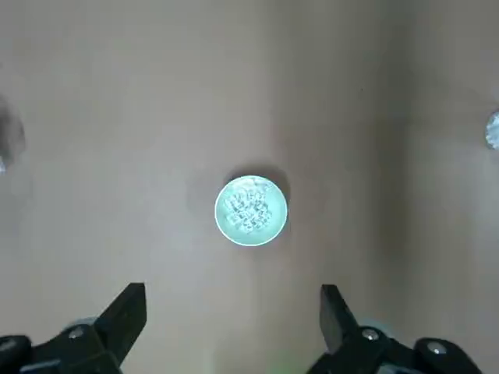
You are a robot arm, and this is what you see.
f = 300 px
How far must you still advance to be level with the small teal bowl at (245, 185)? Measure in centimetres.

About 43.7 cm, forward only.

